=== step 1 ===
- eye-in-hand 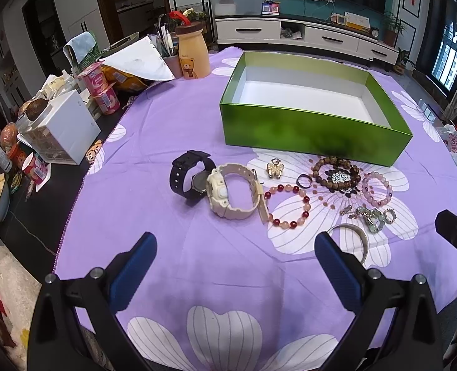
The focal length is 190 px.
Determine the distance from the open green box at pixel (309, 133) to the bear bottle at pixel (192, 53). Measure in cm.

The 3D distance between the open green box at pixel (309, 133) and the bear bottle at pixel (192, 53) comes to 32.0 cm.

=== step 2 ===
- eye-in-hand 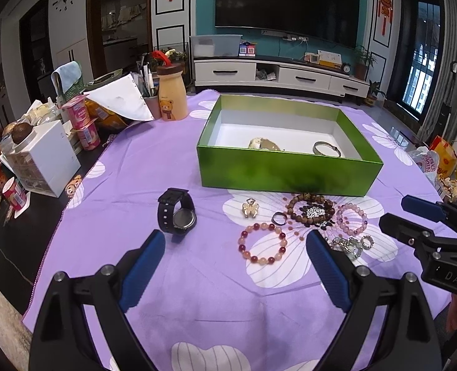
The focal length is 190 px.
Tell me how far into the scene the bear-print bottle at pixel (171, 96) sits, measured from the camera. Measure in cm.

Looking through the camera, the bear-print bottle at pixel (171, 96) is about 40.1 cm away.

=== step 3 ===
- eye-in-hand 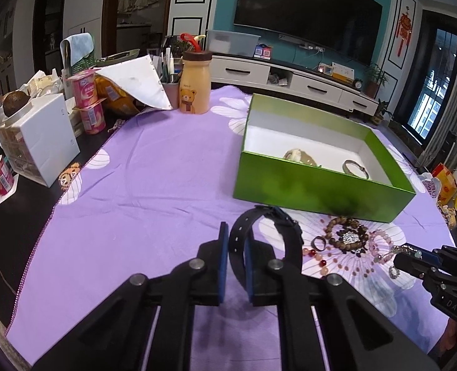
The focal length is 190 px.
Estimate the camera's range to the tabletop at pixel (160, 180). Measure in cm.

The photo places the tabletop at pixel (160, 180) at a depth of 24.7 cm.

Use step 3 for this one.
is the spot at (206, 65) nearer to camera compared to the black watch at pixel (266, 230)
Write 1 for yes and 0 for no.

0

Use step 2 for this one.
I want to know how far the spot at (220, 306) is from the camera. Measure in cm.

Relative to the camera, the spot at (220, 306) sits at a depth of 16.8 cm.

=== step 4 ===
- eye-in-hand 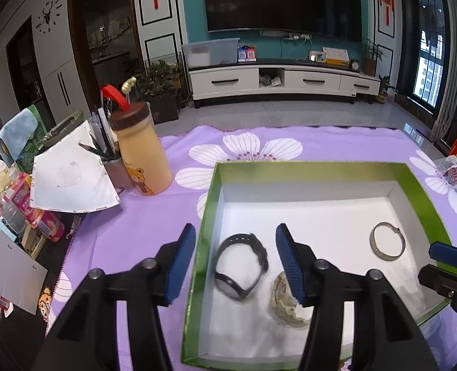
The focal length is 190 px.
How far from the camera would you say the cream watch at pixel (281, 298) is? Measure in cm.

In camera coordinates, the cream watch at pixel (281, 298) has a depth of 14.0 cm.

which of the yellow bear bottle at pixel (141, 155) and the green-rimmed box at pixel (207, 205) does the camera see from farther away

Between the yellow bear bottle at pixel (141, 155) and the green-rimmed box at pixel (207, 205), the object deeper in the scene is the yellow bear bottle.

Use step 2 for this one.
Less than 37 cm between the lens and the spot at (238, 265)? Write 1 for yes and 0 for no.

1

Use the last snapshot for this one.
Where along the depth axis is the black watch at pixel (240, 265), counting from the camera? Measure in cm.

The photo places the black watch at pixel (240, 265) at a depth of 20.0 cm.

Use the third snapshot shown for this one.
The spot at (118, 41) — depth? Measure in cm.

Relative to the camera, the spot at (118, 41) sits at a depth of 188.1 cm.

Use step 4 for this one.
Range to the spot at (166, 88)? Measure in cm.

The estimated depth of the spot at (166, 88) from the camera is 157.4 cm.

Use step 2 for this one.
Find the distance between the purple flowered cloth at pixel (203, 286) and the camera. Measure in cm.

The depth of the purple flowered cloth at pixel (203, 286) is 18.3 cm.

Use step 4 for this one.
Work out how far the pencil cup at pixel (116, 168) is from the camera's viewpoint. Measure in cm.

The distance between the lens and the pencil cup at pixel (116, 168) is 27.4 cm.

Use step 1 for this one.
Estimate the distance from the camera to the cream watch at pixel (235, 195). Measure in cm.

The cream watch at pixel (235, 195) is at a depth of 23.0 cm.

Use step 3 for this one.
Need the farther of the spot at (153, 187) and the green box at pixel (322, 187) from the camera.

Of the spot at (153, 187) and the green box at pixel (322, 187), the camera is farther from the spot at (153, 187).

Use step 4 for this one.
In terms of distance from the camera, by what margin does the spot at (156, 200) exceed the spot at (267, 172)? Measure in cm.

Relative to the spot at (267, 172), the spot at (156, 200) is further back by 6.3 cm.

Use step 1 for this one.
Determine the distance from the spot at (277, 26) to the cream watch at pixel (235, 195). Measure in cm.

The spot at (277, 26) and the cream watch at pixel (235, 195) are 182.7 cm apart.

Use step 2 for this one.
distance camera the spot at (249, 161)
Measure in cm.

In camera coordinates, the spot at (249, 161) has a depth of 24.2 cm.

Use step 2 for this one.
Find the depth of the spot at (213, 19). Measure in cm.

From where the picture was taken, the spot at (213, 19) is about 143.1 cm away.

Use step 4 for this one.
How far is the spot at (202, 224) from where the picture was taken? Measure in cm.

The distance between the camera and the spot at (202, 224) comes out to 16.1 cm.

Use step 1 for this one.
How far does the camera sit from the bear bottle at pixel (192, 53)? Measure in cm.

The camera is separated from the bear bottle at pixel (192, 53) by 34.8 cm.

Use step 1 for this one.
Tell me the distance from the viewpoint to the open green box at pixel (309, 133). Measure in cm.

From where the picture was taken, the open green box at pixel (309, 133) is about 22.1 cm away.

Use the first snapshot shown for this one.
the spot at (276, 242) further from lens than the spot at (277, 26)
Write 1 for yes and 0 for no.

0

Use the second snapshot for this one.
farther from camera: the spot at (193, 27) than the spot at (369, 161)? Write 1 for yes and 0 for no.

1

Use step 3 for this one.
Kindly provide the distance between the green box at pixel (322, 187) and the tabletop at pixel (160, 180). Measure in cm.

A string stretched from the green box at pixel (322, 187) to the tabletop at pixel (160, 180) would measure 20.5 cm.

